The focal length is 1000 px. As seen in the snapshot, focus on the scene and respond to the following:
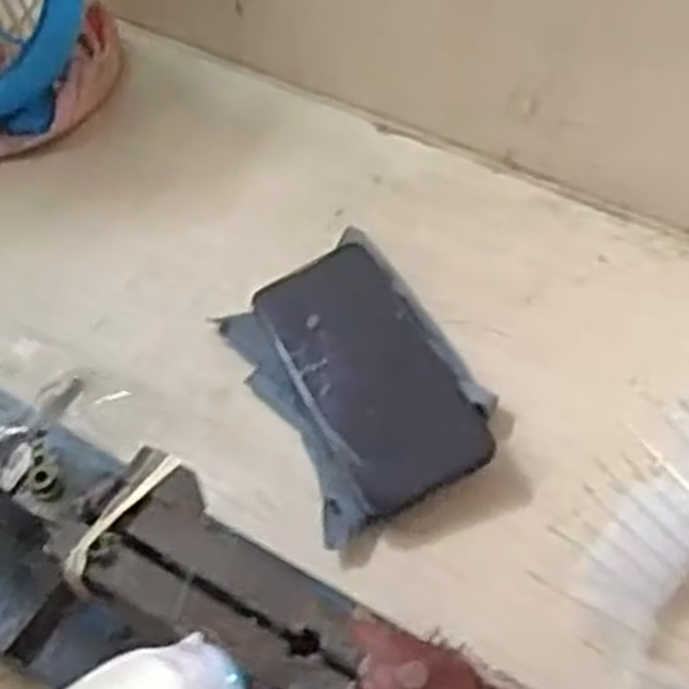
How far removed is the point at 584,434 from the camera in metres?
0.556

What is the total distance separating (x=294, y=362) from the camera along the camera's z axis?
0.579 metres

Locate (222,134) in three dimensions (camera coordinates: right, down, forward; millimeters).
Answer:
(-87, -148, 693)

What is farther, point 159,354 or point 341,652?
point 159,354

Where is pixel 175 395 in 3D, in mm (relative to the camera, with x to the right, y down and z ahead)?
(-98, 29, 585)

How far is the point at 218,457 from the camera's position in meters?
0.568

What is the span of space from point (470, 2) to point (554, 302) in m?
0.188

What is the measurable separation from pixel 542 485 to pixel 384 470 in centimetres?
8.4

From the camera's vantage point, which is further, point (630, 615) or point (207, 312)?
point (207, 312)

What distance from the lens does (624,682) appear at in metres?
0.480

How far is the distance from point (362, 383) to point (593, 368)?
0.435ft

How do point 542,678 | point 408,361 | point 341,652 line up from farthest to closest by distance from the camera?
point 408,361
point 542,678
point 341,652

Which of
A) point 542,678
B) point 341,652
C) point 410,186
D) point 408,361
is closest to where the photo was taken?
point 341,652

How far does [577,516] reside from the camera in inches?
20.77

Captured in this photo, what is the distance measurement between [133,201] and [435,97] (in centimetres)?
21.4

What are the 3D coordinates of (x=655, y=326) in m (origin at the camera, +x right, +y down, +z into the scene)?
(0.181, -0.012, 0.591)

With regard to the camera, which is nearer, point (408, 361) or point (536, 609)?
point (536, 609)

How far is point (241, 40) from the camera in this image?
704mm

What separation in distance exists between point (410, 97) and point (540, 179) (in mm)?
102

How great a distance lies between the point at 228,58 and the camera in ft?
2.358

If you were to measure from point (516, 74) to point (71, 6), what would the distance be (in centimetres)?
29.7

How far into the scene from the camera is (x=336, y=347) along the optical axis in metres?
0.577

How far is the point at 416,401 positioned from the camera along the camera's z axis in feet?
1.812
